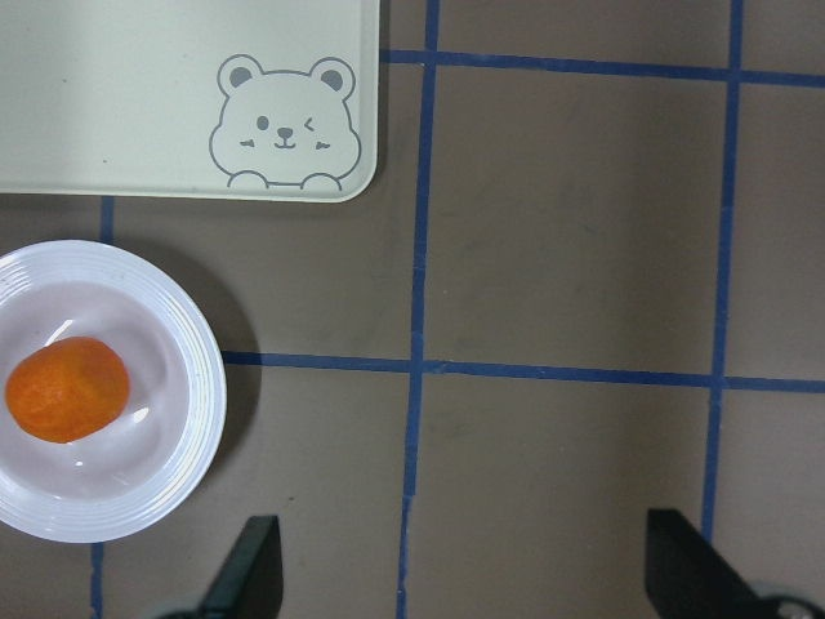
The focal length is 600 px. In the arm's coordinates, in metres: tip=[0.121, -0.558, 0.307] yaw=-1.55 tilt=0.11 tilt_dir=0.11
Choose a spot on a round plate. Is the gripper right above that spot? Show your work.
Round plate: pixel (101, 486)
Where the gripper would land: (437, 389)
Error right in the image ≈ -0.261 m
Error up in the image ≈ -0.069 m
Image right, in the arm's axes = (cos(yaw), sin(yaw)) = (cos(-1.55), sin(-1.55)) = (0.021, -1.000)
Image up, in the arm's axes = (-sin(yaw), cos(yaw)) = (1.000, 0.021)
Move = error right × image right + error up × image up = -0.261 × (0.021, -1.000) + (-0.069) × (1.000, 0.021) = (-0.074, 0.260) m
Target = tip + move = (0.121, -0.558) + (-0.074, 0.260) = (0.047, -0.298) m
Distance to move = √((-0.074)² + 0.260²) = 0.270 m
Lined up (within 0.02 m)? 0.270 ≥ 0.02, so no
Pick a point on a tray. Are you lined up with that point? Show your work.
Tray: pixel (245, 99)
Where the gripper would land: (437, 389)
Error right in the image ≈ -0.144 m
Error up in the image ≈ 0.228 m
Image right, in the arm's axes = (cos(yaw), sin(yaw)) = (cos(-1.55), sin(-1.55)) = (0.021, -1.000)
Image up, in the arm's axes = (-sin(yaw), cos(yaw)) = (1.000, 0.021)
Move = error right × image right + error up × image up = -0.144 × (0.021, -1.000) + 0.228 × (1.000, 0.021) = (0.225, 0.149) m
Target = tip + move = (0.121, -0.558) + (0.225, 0.149) = (0.346, -0.409) m
Distance to move = √(0.225² + 0.149²) = 0.270 m
Lined up (within 0.02 m)? 0.270 ≥ 0.02, so no
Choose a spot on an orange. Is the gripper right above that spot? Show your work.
Orange: pixel (67, 390)
Where the gripper would land: (437, 389)
Error right in the image ≈ -0.253 m
Error up in the image ≈ 0.012 m
Image right, in the arm's axes = (cos(yaw), sin(yaw)) = (cos(-1.55), sin(-1.55)) = (0.021, -1.000)
Image up, in the arm's axes = (-sin(yaw), cos(yaw)) = (1.000, 0.021)
Move = error right × image right + error up × image up = -0.253 × (0.021, -1.000) + 0.012 × (1.000, 0.021) = (0.007, 0.253) m
Target = tip + move = (0.121, -0.558) + (0.007, 0.253) = (0.128, -0.305) m
Distance to move = √(0.007² + 0.253²) = 0.253 m
Lined up (within 0.02 m)? 0.253 ≥ 0.02, so no
